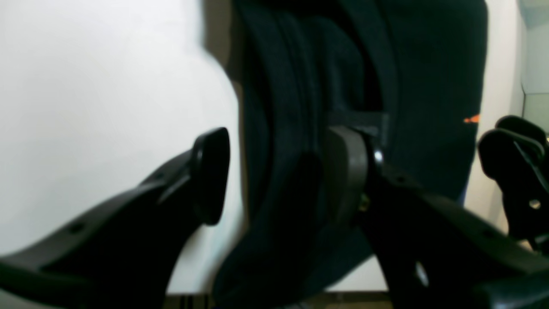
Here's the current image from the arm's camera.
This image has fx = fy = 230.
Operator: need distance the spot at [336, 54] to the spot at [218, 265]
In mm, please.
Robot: 151 mm
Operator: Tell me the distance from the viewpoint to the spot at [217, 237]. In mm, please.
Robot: 135 mm
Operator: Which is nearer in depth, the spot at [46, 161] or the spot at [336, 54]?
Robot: the spot at [46, 161]
